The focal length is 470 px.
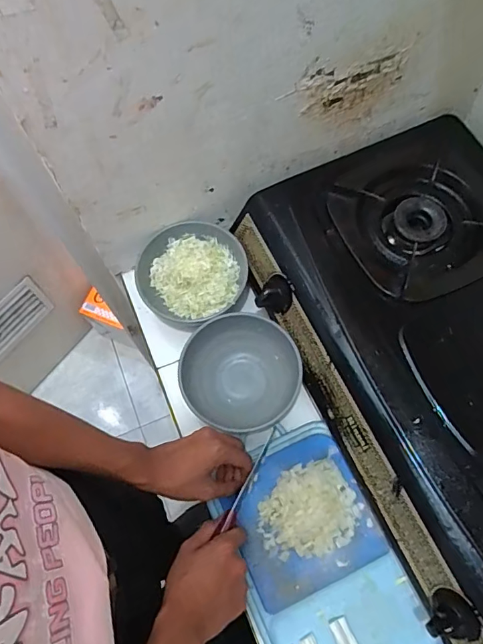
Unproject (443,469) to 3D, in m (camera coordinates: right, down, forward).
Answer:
(0.224, 0.164, 0.525)

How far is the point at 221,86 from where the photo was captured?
51.7cm

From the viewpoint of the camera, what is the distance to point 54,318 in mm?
1403

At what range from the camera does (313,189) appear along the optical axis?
66.1 cm

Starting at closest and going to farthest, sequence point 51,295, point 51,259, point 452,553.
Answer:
point 452,553 → point 51,259 → point 51,295

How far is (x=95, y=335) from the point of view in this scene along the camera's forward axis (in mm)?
1548

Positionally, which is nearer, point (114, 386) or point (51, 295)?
point (51, 295)

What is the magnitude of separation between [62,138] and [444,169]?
496 millimetres

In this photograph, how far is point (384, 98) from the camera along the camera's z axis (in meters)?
0.652

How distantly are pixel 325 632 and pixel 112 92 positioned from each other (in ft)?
2.136

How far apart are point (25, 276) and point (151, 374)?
0.510 meters

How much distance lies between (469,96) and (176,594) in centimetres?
79.2

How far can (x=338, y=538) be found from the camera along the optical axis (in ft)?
1.901

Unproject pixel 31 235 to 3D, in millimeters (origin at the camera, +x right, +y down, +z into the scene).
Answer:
(-479, -197, 1077)

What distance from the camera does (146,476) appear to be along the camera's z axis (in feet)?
1.679

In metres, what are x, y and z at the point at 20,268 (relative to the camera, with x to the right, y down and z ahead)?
(-0.537, -0.131, 1.147)

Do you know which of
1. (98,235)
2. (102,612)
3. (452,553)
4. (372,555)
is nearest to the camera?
(102,612)

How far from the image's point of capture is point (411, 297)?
0.595 meters

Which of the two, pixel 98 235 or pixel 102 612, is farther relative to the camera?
pixel 98 235

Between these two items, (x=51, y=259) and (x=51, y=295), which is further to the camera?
(x=51, y=295)

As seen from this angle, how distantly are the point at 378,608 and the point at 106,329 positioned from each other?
118.4cm

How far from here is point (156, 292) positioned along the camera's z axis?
71.8 centimetres

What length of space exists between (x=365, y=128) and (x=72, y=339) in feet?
3.794
